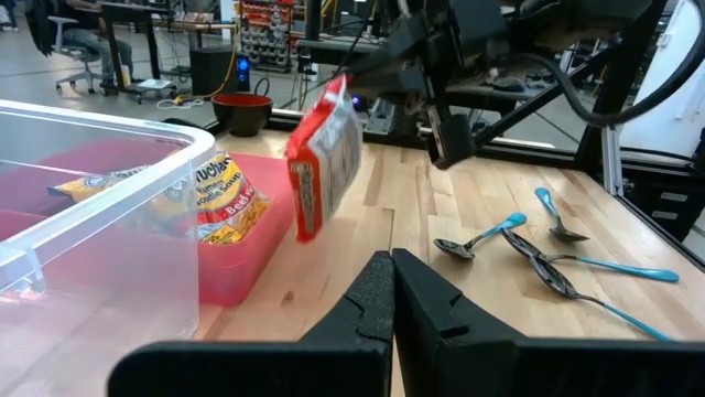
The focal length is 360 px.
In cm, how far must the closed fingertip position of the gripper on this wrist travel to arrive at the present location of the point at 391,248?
29.8

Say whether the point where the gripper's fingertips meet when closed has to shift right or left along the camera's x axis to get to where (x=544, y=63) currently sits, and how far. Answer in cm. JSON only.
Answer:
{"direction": "right", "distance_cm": 14.5}

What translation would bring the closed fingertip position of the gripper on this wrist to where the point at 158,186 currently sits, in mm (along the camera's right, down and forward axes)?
(-105, -26, 61)

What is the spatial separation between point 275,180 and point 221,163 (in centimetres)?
10.9

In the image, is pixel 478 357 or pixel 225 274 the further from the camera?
pixel 225 274

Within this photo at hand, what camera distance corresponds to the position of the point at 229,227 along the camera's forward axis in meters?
0.323

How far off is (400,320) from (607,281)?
1.312 feet

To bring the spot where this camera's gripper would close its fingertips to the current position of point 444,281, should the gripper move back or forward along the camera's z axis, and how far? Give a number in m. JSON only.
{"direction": "back", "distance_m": 0.028}

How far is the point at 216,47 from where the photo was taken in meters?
4.384

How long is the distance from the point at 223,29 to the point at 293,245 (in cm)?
484.7

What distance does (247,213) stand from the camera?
1.130 ft

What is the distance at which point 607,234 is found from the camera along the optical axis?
47.8cm

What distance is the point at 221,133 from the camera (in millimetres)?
716

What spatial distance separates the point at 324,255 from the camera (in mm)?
381

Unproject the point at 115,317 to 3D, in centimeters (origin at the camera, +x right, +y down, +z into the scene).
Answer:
(-12.1, 5.8, 17.8)

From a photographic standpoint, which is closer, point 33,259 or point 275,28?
point 33,259

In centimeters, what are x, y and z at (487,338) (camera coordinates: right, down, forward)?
(2.1, 2.2, 5.8)

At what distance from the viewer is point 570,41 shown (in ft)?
0.923

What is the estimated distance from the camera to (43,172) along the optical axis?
254 millimetres

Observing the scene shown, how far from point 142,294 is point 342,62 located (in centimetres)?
113.9

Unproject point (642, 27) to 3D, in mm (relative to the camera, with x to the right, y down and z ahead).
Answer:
(491, -299, 603)

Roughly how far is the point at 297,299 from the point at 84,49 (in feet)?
16.107

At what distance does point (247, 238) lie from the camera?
0.288 meters

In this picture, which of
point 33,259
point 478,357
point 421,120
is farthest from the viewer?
point 421,120

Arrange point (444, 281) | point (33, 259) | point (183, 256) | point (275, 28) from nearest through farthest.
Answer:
point (444, 281) < point (33, 259) < point (183, 256) < point (275, 28)

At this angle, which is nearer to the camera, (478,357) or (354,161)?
(478,357)

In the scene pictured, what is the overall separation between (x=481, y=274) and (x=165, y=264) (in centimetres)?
29.8
